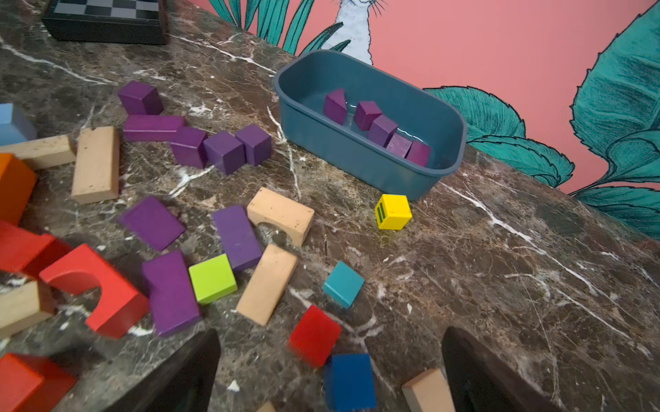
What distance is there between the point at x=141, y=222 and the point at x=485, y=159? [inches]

19.1 in

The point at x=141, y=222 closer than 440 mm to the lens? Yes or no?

yes

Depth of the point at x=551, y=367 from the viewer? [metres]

0.225 m

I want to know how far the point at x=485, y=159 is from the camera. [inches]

15.7 in

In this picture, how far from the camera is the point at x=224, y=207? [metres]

0.247 m

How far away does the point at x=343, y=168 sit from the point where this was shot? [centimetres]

30.1 cm

